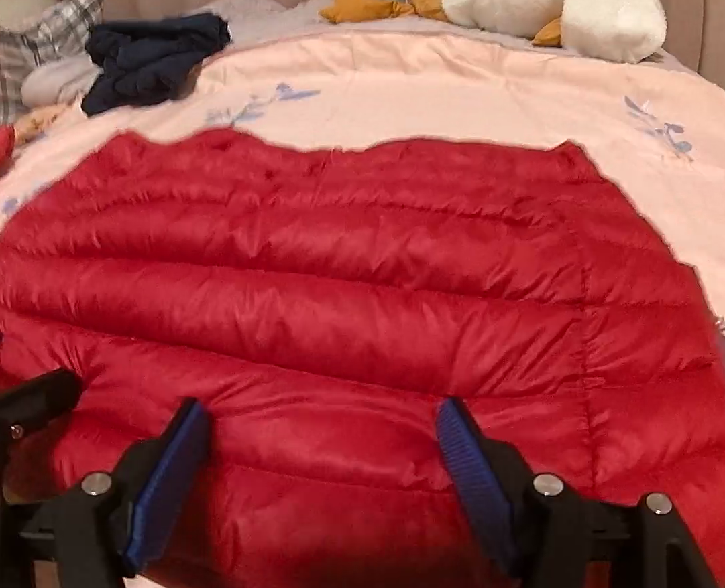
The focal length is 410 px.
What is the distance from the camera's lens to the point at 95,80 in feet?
2.102

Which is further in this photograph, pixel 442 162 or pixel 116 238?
pixel 442 162

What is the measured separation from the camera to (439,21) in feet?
2.223

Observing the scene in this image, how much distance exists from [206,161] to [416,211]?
0.378 feet

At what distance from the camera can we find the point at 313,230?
0.468 feet

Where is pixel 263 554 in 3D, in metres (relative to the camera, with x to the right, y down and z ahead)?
(-0.024, 0.067, 0.089)

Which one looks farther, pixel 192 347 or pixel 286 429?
pixel 192 347

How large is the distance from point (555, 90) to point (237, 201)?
575mm

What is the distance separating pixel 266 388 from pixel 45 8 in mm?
1829

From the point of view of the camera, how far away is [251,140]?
221 mm

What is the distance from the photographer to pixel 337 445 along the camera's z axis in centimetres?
10.6

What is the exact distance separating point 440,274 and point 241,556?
0.105 meters

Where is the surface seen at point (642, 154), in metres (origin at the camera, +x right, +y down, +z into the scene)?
(0.324, -0.157, 0.372)

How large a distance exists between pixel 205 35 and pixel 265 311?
0.738 meters

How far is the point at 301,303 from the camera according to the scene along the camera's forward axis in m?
0.126

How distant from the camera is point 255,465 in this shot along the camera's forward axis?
0.348 ft

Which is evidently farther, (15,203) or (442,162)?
(15,203)

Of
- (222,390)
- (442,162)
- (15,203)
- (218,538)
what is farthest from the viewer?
(15,203)

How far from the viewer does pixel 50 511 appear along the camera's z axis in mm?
58

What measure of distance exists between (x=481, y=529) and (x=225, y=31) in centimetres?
88.2

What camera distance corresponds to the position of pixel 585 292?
138mm

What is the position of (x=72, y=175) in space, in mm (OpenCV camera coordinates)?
(-217, -92, 247)

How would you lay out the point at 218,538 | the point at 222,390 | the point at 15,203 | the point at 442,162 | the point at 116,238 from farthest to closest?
the point at 15,203
the point at 442,162
the point at 116,238
the point at 222,390
the point at 218,538
